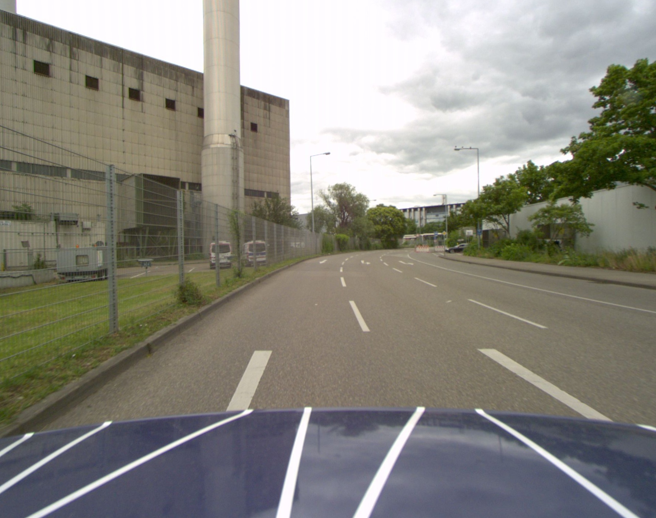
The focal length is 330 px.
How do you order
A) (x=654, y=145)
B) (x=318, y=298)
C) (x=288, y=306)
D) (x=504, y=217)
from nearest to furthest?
(x=288, y=306) < (x=318, y=298) < (x=654, y=145) < (x=504, y=217)

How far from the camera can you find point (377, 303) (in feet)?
30.4

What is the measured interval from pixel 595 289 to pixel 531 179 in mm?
31807

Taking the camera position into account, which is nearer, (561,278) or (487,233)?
(561,278)

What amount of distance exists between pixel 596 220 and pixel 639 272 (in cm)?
872

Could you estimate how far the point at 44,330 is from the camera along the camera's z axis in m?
7.00

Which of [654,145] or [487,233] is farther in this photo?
[487,233]

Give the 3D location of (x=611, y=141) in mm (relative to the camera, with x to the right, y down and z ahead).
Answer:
(11936, -5012, 14673)

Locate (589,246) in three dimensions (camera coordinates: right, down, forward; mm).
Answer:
(17185, -876, 23149)

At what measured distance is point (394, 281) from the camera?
14.4 m

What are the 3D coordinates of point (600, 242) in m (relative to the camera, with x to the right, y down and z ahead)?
(17.11, -1.10, 22.16)

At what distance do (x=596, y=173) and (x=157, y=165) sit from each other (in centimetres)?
4843

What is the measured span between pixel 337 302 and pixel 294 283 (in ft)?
14.0

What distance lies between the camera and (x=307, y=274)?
56.3 ft

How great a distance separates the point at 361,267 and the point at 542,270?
989 cm

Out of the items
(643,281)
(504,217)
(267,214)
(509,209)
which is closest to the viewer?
(643,281)

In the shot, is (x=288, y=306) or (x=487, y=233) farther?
(x=487, y=233)

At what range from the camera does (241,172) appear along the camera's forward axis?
46584 millimetres

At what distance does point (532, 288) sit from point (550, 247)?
44.1 ft

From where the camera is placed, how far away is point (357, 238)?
64.6 metres

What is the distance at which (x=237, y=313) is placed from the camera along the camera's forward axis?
25.7 ft

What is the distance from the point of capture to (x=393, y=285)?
13.0 m

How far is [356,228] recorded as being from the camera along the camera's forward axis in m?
68.3
